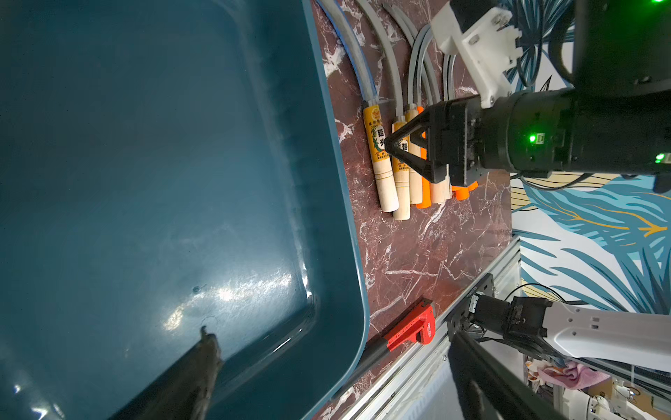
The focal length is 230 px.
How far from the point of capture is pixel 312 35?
171mm

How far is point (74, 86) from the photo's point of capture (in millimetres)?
148

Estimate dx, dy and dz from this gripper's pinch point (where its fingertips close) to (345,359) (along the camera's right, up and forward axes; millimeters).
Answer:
(10, -75, 114)

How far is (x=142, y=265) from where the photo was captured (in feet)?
0.568

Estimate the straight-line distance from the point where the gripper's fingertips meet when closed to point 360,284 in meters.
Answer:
0.121

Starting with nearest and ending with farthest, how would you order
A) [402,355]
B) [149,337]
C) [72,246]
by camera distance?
[72,246] → [149,337] → [402,355]

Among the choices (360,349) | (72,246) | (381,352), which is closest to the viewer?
(72,246)

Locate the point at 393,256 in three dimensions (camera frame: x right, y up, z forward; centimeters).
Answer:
(8.9, -6.6, 35.3)

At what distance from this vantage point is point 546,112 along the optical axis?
167 millimetres

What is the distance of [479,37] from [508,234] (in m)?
0.615

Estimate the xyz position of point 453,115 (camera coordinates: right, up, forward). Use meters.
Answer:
(0.098, 0.072, 0.191)

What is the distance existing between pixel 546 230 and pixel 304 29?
0.777 metres

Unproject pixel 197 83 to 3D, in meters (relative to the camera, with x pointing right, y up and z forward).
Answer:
(-0.109, 0.094, 0.188)

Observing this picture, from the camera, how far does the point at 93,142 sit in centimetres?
15.5

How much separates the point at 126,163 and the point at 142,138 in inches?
0.78

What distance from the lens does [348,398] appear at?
0.312 metres

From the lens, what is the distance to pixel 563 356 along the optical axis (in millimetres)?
362

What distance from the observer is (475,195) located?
51.0 cm

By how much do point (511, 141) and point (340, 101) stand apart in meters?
0.178

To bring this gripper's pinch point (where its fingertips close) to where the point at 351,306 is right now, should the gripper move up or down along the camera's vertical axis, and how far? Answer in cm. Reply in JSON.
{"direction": "down", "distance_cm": 3.9}

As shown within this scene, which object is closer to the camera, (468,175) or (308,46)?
(308,46)

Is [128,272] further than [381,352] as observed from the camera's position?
No

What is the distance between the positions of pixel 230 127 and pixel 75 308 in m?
0.160

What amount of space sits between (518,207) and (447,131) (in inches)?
25.34

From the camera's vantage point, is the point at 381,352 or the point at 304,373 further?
the point at 381,352

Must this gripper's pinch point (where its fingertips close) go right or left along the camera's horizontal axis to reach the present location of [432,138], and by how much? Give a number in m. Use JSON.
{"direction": "right", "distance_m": 0.088}

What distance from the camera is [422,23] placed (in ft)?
1.208
